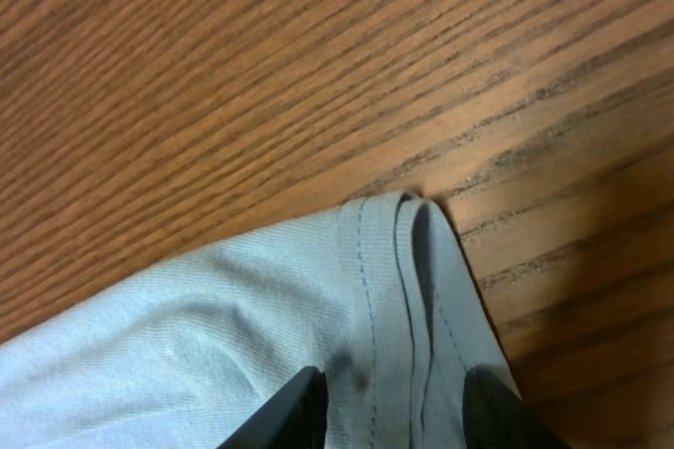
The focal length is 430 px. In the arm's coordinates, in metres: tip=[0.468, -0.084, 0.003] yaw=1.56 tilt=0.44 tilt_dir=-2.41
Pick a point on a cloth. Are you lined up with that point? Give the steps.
Cloth: pixel (335, 290)
Spot straight below the gripper: (401, 377)
Offset right in the picture ≈ -0.018 m
Offset up in the picture ≈ 0.020 m
Picture right, in the arm's axes = (cos(yaw), sin(yaw)) = (cos(1.56), sin(1.56)) = (0.011, 1.000)
Picture up, in the arm's axes = (-sin(yaw), cos(yaw)) = (-1.000, 0.011)
Move = offset right · picture right + offset up · picture up = -0.018 · (0.011, 1.000) + 0.020 · (-1.000, 0.011) = (-0.020, -0.018) m
Goal = tip + move = (0.468, -0.084) + (-0.020, -0.018) = (0.448, -0.102) m
Length of the move = √((-0.020)² + (-0.018)²) = 0.027 m
Lined up (within 0.02 m)? 0.027 ≥ 0.02, so no
